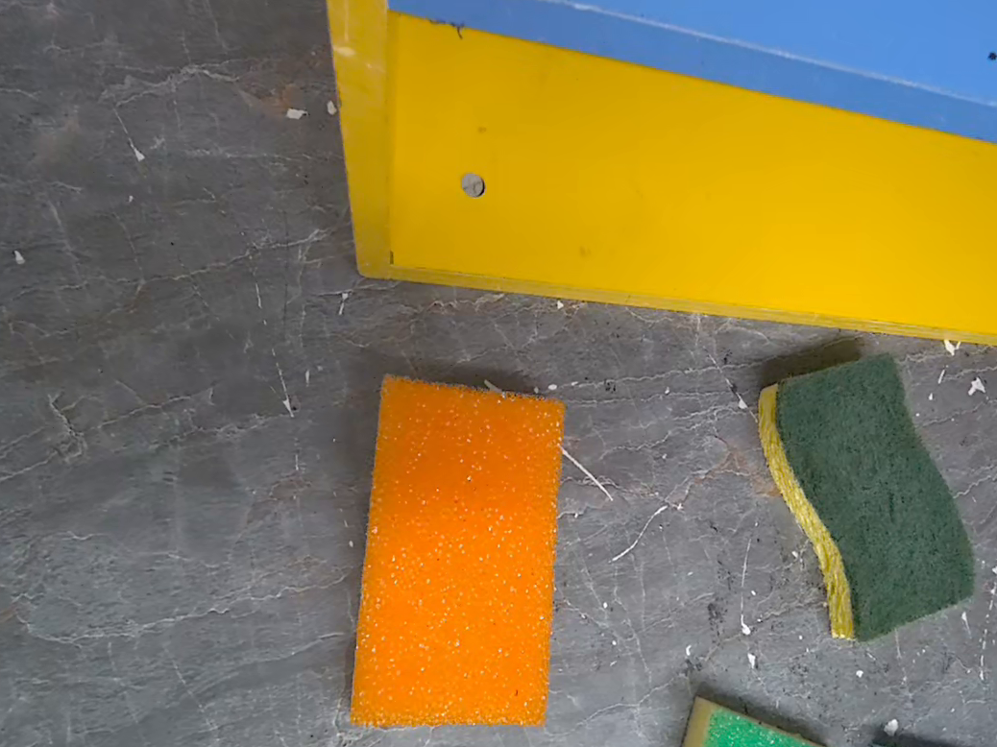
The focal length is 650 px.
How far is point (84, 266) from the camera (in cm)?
23.3
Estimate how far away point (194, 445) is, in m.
0.234
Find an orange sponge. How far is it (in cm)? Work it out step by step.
Position in the image: (454, 630)
Opposite edges: (366, 550), (552, 565)
Apparent size = √((552 − 366)² + (565 − 550)²) = 187 px
True size ≈ 6.7 cm
Depth = focal length × true size ÷ apparent size = 650 × 6.7 ÷ 187 = 23.3 cm
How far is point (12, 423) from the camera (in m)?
0.220
